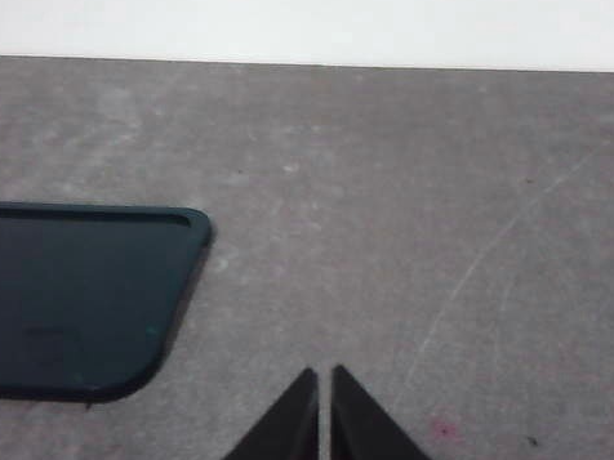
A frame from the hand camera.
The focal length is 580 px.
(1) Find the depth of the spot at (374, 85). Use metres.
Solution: 0.64
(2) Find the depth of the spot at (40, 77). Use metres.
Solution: 0.65
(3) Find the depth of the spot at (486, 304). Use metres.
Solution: 0.32
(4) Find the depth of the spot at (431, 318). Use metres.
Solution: 0.31
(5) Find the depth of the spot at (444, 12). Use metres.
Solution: 0.66
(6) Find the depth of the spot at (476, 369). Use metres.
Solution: 0.28
